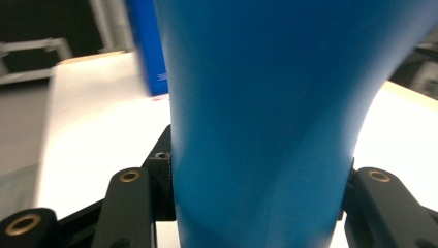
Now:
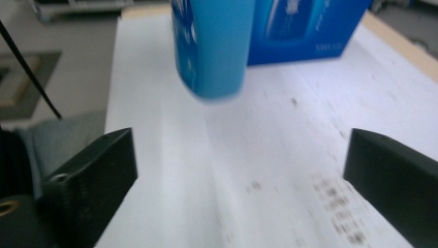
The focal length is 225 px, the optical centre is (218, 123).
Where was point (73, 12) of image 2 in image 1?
[7, 83]
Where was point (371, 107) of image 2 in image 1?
hidden
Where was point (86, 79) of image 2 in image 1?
[22, 149]
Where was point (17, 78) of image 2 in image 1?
out of view
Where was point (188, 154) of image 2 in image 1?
hidden
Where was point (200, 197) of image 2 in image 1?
hidden
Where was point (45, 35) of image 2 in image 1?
out of view
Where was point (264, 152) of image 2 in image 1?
hidden
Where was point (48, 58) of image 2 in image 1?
out of view
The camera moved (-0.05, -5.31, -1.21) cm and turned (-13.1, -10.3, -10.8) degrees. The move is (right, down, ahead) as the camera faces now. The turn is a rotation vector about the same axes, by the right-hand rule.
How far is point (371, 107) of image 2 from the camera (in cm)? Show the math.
In image 1: hidden, so can't triangulate
Estimated depth ≈ 31.7 cm
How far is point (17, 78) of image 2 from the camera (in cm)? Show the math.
In image 1: out of view, so can't triangulate
Estimated depth ≈ 119.7 cm
